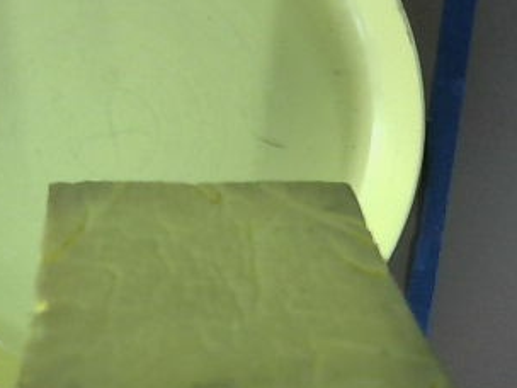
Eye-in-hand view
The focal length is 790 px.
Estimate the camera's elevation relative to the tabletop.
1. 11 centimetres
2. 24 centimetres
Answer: 2
